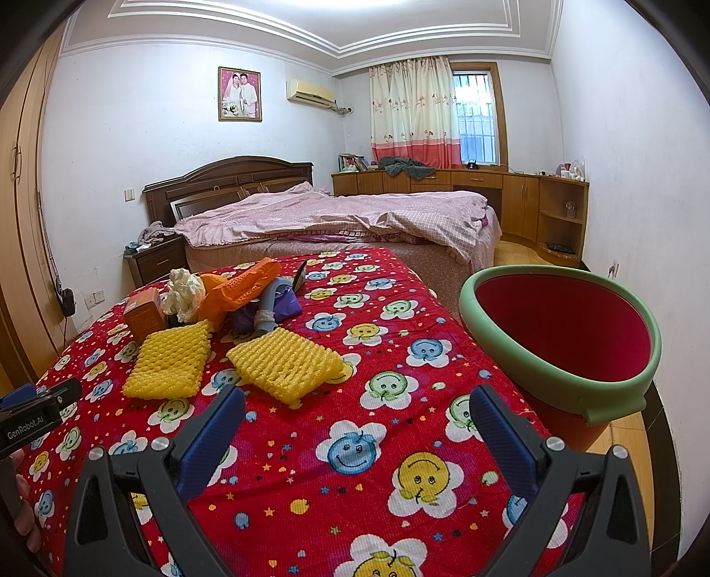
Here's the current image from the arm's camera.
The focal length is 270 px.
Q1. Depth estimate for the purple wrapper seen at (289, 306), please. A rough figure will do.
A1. Approximately 0.28 metres.

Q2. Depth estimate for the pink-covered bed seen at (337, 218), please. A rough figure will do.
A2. Approximately 1.11 metres.

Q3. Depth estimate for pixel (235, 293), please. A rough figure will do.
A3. Approximately 0.22 metres.

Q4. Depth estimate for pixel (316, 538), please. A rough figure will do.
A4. Approximately 0.09 metres.

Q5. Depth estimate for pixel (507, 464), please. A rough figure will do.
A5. Approximately 0.07 metres.

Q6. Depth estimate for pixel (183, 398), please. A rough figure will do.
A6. Approximately 0.17 metres.

